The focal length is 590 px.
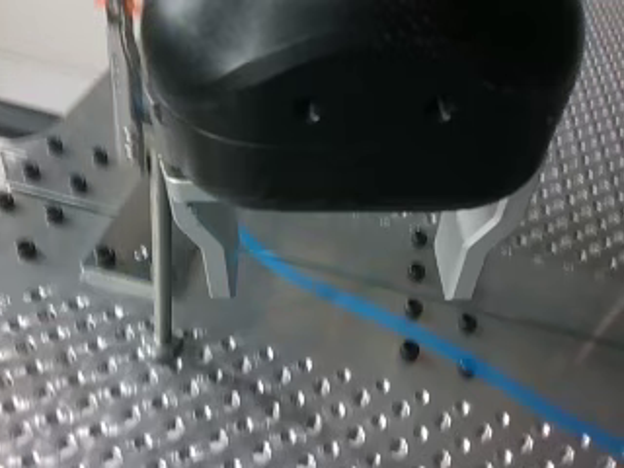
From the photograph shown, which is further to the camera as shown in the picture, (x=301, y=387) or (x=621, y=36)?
(x=621, y=36)

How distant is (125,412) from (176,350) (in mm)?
38

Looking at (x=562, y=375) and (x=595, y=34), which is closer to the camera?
(x=562, y=375)

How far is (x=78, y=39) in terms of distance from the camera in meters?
1.65

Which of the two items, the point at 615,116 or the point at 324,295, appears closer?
the point at 324,295

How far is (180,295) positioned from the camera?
1.035ft

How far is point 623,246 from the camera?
41.2 cm

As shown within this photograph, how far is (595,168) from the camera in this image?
0.48 metres

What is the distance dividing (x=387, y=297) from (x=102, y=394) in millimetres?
161

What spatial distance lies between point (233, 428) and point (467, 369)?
12.6 centimetres

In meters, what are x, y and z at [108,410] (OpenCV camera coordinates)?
(-0.091, 0.079, 0.261)

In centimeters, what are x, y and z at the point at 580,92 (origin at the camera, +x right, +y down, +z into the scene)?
(25.3, -13.4, 57.5)

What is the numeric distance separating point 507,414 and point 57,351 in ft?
0.73

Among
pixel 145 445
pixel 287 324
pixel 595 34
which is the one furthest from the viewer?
pixel 595 34

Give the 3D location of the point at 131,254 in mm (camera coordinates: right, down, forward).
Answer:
(-100, 11, 325)

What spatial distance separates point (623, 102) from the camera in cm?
57.6

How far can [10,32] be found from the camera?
66.07 inches

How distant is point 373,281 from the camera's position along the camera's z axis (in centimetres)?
34.8

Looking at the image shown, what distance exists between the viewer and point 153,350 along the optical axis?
0.939 ft

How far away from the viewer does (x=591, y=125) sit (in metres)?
0.53

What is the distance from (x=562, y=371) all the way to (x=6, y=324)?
28.7 centimetres

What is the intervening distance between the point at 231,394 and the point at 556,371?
0.17 metres

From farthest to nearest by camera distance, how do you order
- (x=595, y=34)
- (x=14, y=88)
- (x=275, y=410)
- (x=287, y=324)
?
(x=14, y=88), (x=595, y=34), (x=287, y=324), (x=275, y=410)
